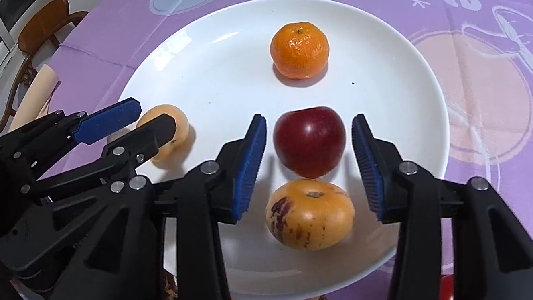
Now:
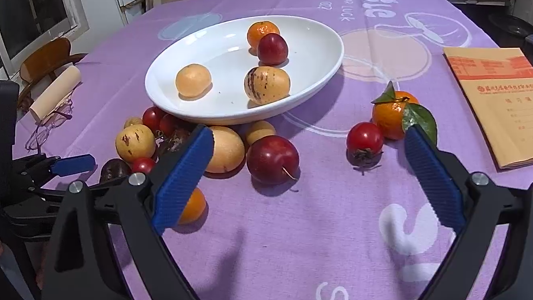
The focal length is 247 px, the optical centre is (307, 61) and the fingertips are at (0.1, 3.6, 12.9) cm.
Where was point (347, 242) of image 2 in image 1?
out of view
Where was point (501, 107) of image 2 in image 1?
out of view
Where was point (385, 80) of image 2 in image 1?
[484, 157]
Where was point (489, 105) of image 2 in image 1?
out of view
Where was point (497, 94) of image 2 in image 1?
out of view
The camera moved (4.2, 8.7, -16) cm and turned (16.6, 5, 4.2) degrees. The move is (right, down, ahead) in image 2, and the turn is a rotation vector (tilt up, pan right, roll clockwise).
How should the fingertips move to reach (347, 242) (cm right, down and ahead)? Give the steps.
In image 1: out of view, so can't triangulate
Depth ≈ 13.6 cm
Right of the camera ≈ 2.8 cm
Down from the camera ≈ 12.6 cm
Offset = (right, down, depth) − fingertips = (2.8, 12.6, 13.6) − (0.1, 3.6, 12.9) = (2.7, 9.0, 0.7) cm
Between the fingers? no
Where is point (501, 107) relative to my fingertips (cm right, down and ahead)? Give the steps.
In image 1: out of view, so can't triangulate
Depth ≈ 21.5 cm
Right of the camera ≈ 22.3 cm
Down from the camera ≈ 5.3 cm
Offset = (right, down, depth) − fingertips = (22.3, 5.3, 21.5) − (0.1, 3.6, 12.9) = (22.2, 1.7, 8.6) cm
Between the fingers? no
